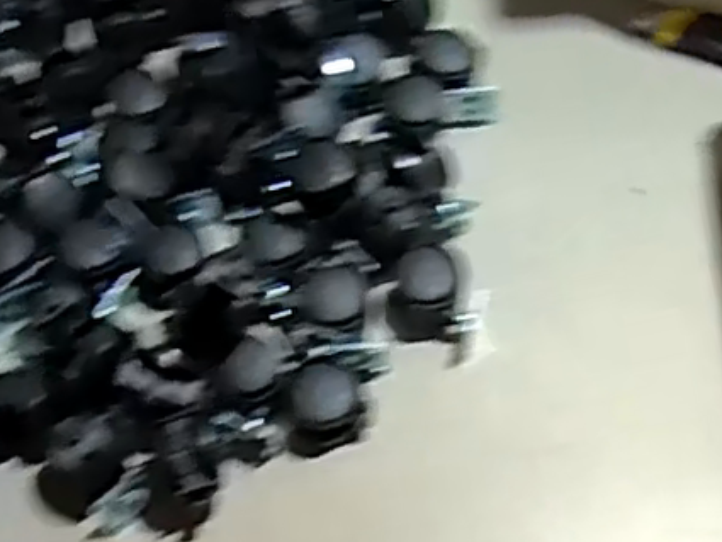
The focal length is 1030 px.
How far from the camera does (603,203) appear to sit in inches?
26.35

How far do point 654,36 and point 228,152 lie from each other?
0.31 m

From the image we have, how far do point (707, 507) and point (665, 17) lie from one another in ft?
1.15

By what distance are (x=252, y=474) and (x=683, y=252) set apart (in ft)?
0.98

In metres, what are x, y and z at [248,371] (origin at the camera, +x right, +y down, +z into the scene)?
(-0.063, 0.057, 0.577)

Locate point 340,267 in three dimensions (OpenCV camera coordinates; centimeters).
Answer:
(-1.2, -0.1, 61.5)

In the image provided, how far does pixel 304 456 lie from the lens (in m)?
0.58

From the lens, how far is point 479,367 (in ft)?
1.97

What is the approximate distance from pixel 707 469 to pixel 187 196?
1.145ft

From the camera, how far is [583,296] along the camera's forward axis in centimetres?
63.7

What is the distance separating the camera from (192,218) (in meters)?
0.65

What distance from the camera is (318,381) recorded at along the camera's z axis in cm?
57.6

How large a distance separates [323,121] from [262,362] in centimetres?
17.8

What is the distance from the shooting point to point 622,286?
0.64 m

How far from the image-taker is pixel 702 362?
0.60 meters

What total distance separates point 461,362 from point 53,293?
0.24 m

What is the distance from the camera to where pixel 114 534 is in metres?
0.56

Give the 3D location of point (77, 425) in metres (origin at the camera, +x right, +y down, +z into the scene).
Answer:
(-0.154, 0.084, 0.554)
